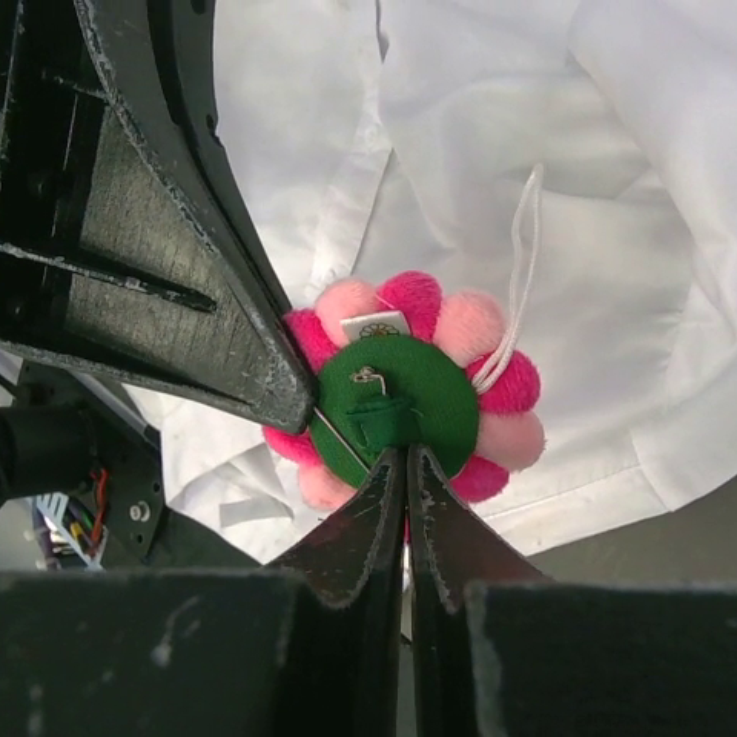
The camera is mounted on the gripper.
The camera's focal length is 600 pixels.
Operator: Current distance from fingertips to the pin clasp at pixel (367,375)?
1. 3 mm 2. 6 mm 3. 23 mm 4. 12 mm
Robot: 3
